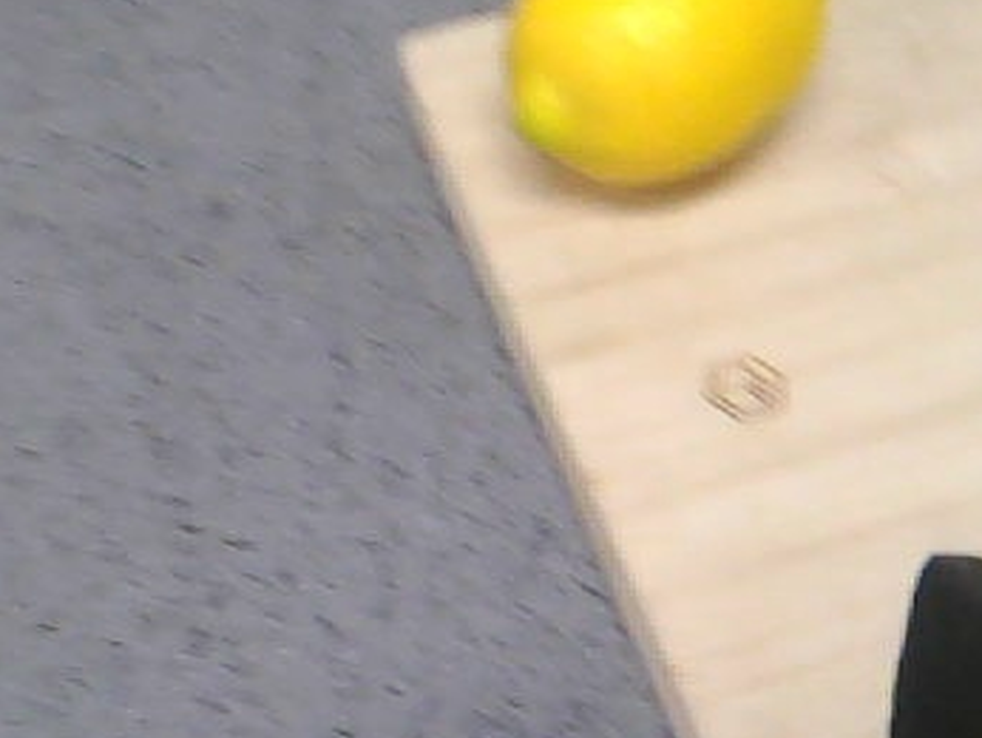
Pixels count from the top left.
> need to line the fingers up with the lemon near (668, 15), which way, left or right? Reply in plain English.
To center on the lemon near (668, 15), the arm must translate right.
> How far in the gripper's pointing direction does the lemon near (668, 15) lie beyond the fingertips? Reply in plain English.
The along-axis distance from the fingertips to the lemon near (668, 15) works out to 194 mm.
